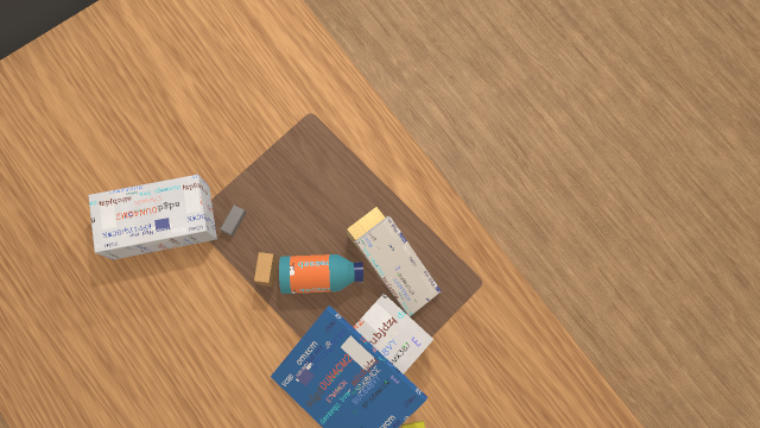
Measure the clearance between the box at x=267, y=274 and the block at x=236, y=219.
5.9 centimeters
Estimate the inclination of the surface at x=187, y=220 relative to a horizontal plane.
0°
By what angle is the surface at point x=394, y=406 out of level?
34°
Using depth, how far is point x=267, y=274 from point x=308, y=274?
5.7 centimeters
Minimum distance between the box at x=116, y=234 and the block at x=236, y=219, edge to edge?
0.9 centimeters
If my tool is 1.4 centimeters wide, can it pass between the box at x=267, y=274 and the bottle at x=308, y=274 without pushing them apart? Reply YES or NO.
NO
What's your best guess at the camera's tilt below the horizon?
77°
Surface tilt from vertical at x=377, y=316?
90°
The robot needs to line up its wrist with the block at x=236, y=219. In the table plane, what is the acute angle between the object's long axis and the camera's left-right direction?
64°
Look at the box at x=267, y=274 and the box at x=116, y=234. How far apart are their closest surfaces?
7.8 centimeters
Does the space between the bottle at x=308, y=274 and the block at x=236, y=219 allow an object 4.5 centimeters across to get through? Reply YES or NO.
YES
